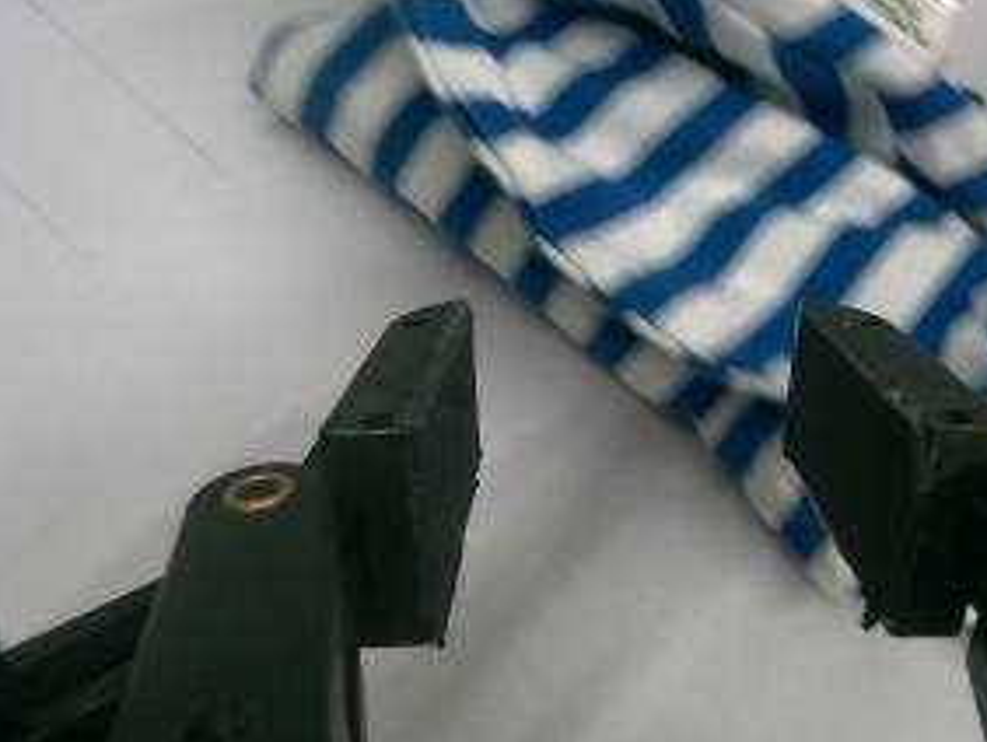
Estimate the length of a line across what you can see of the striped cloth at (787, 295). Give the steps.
True size ≈ 8.6 cm
Edge pixels: (682, 418), (962, 92)
Size in pixels = sqrt((962 - 682)^2 + (418 - 92)^2) = 430 px
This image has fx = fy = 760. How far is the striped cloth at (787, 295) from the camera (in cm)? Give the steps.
Depth = focal length * true size / size in pixels = 760 * 8.6 / 430 = 15.2 cm
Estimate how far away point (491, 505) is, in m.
0.140
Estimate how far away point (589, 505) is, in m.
0.144
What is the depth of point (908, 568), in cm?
8.2
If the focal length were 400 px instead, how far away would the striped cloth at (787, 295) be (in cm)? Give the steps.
Depth = focal length * true size / size in pixels = 400 * 8.6 / 430 = 8.0 cm
